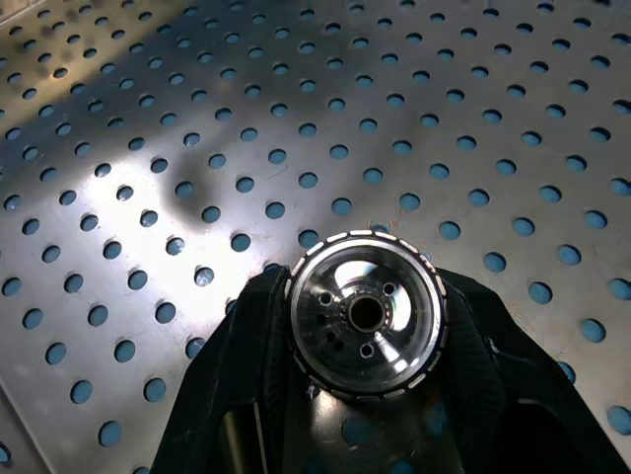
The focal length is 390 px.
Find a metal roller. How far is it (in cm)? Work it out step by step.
Position in the image: (365, 314)
Edges: (366, 231), (366, 397)
Apparent size = 397 - 231 = 166 px
Physical size ~ 3.7 cm
Distance = focal length * physical size / apparent size = 390 * 3.7 / 166 = 8.7 cm
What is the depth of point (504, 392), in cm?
5.8
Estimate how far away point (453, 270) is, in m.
0.11
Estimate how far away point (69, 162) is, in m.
0.14
